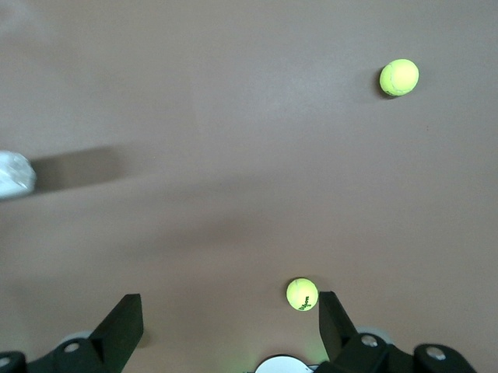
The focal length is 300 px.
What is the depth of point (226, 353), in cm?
74.4
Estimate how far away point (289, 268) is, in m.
0.690
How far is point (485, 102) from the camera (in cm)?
59.9
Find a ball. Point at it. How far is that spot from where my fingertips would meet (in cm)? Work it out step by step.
Where the fingertips would meet: at (231, 297), depth ≈ 16.4 cm
Ball: at (400, 74), depth ≈ 54.4 cm
Ahead = object depth - fingertip depth = 54.4 - 16.4 = 38.0 cm
Right of the fingertips ≈ 28.3 cm
Down from the fingertips ≈ -26.7 cm
Straight-line distance = √(ahead² + right² + down²) = √(38.0² + 28.3² + (-26.7)²) = 54.4 cm
